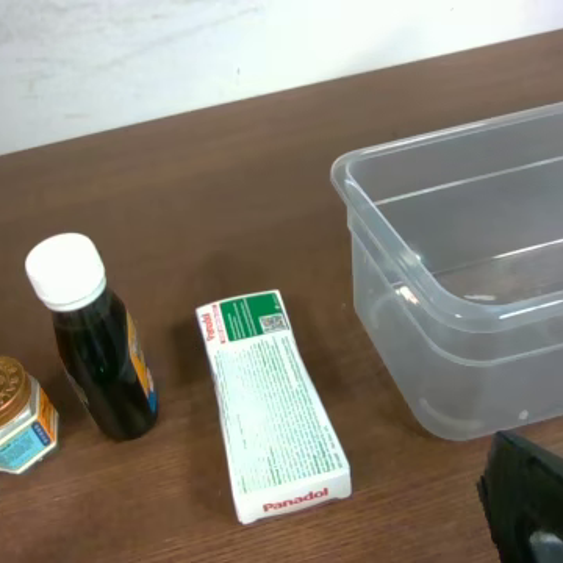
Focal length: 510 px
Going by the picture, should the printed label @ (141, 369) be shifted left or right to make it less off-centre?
right
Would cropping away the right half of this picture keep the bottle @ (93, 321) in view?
yes
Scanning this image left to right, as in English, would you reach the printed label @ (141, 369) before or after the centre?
before
